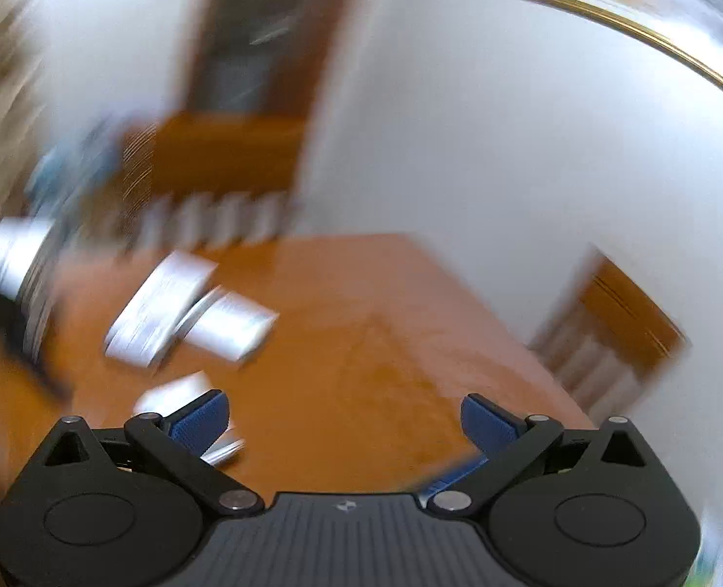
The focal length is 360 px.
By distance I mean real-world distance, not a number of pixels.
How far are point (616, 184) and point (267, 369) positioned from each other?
3.458 feet

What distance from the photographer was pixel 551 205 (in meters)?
1.03

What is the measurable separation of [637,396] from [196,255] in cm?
115.8

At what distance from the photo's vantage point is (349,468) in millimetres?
327

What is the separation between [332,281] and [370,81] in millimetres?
1555

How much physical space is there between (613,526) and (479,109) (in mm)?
1415

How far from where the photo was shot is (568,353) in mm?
974

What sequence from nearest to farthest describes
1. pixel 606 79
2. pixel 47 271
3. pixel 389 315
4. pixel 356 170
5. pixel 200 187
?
pixel 47 271 < pixel 389 315 < pixel 200 187 < pixel 606 79 < pixel 356 170

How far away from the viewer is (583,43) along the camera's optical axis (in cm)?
78.8

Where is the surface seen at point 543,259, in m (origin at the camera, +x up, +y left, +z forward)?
(0.118, -0.598, 1.079)

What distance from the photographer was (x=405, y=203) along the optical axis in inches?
61.74

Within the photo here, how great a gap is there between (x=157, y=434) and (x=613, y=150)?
46.98 inches

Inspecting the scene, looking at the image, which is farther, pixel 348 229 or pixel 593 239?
pixel 348 229

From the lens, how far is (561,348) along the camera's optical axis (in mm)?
989

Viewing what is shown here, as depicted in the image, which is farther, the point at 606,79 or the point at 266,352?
the point at 606,79

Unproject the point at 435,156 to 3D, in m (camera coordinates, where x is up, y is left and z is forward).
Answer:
(0.564, -0.304, 1.394)

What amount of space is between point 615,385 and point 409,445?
871 mm

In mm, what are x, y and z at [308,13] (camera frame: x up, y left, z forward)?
(1738, 304, 1728)

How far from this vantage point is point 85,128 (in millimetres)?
1111

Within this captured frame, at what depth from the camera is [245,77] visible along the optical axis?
6.381 feet

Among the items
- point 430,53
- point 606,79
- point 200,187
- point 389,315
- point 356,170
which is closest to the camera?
point 389,315

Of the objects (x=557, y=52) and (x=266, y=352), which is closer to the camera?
(x=266, y=352)

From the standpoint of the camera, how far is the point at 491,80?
43.89 inches
